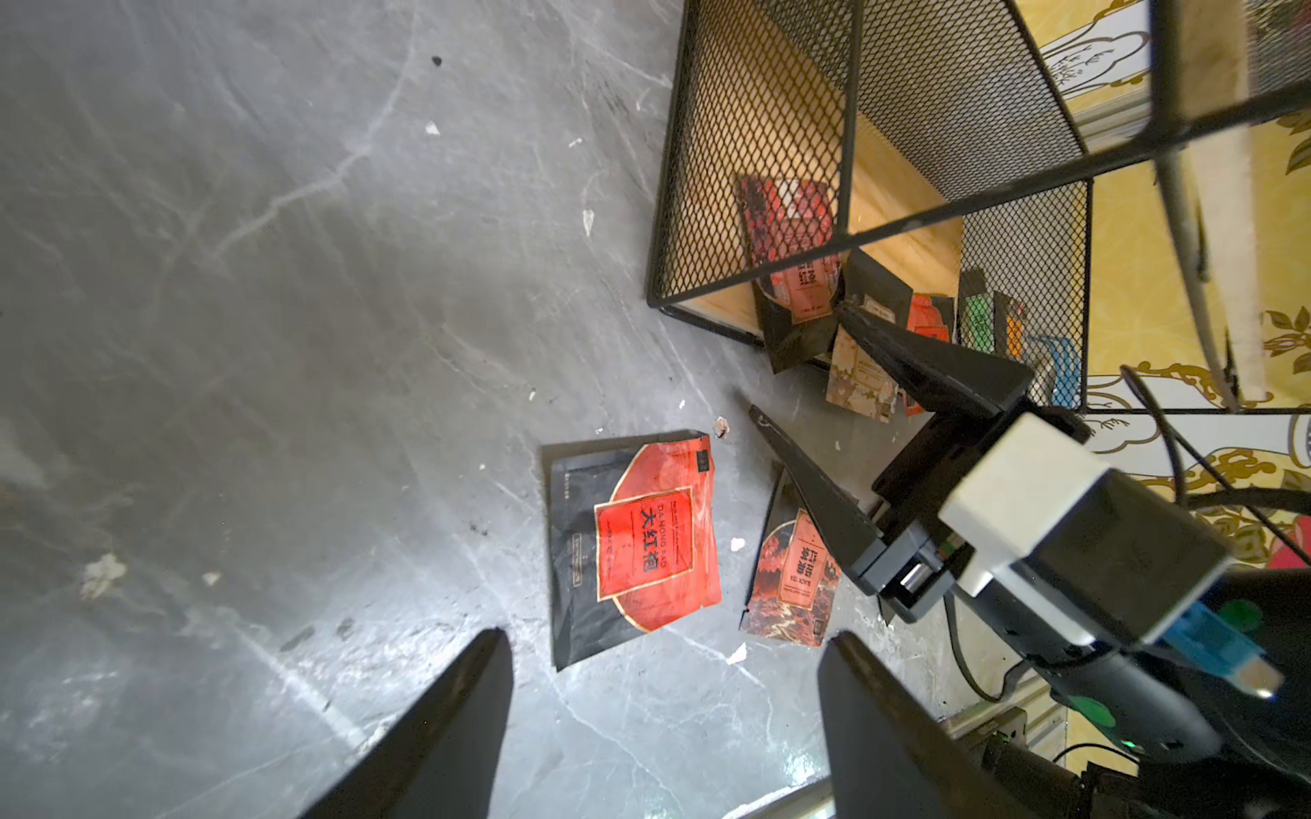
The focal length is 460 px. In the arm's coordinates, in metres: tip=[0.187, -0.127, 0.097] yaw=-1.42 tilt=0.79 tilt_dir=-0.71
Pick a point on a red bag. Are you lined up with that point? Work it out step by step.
Red bag: at (639, 545)
Going straight down, the gripper lands at: (507, 548)
Offset right in the picture ~ 0.057 m
Offset up in the picture ~ -0.009 m
Picture right, in the arm's axes = (cos(yaw), sin(yaw)) = (cos(-1.42), sin(-1.42)) = (0.150, -0.989)
Picture up, in the arm's axes = (-sin(yaw), cos(yaw)) = (0.989, 0.150)
Move = offset right * picture right + offset up * picture up = 0.057 * (0.150, -0.989) + (-0.009) * (0.989, 0.150) = (0.000, -0.058) m
Target = tip + move = (0.187, -0.127) + (0.000, -0.058) = (0.187, -0.185) m
Length of the move = sqrt(0.000**2 + (-0.058)**2) = 0.058 m
Lined up (within 0.02 m)? 0.058 >= 0.02, so no
